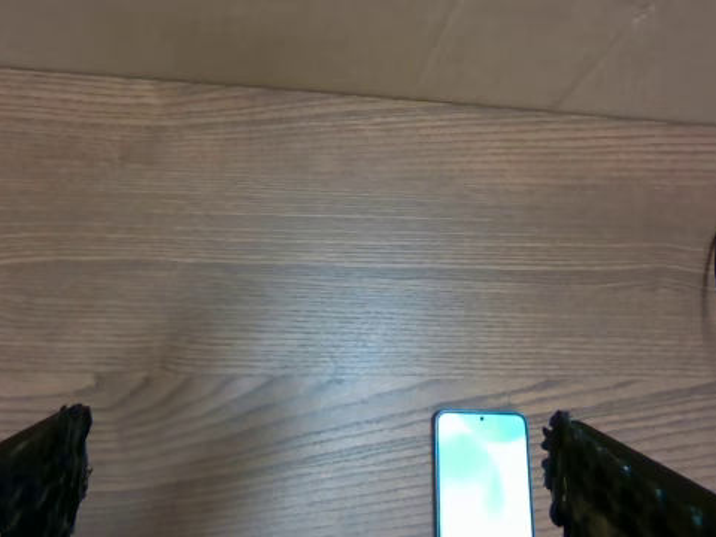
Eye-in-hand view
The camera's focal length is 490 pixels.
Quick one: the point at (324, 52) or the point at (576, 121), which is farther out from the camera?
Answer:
the point at (576, 121)
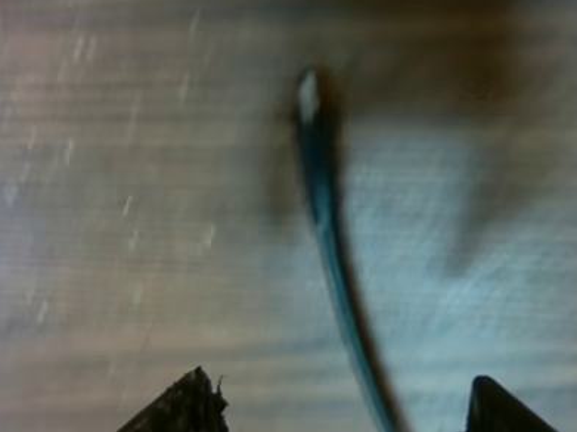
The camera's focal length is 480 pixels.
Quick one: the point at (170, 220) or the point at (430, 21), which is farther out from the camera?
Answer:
the point at (170, 220)
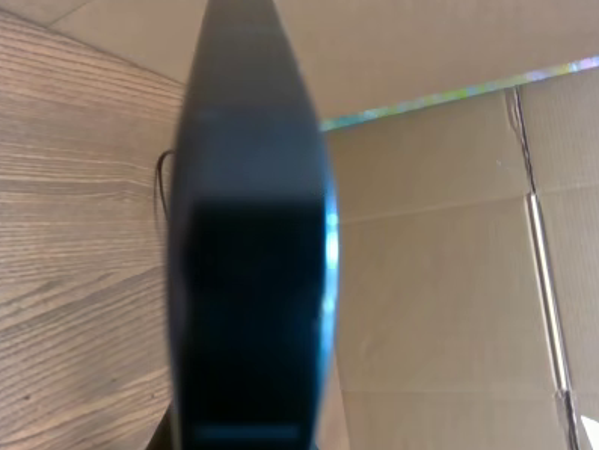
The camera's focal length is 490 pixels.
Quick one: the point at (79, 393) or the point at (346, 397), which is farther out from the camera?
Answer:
the point at (346, 397)
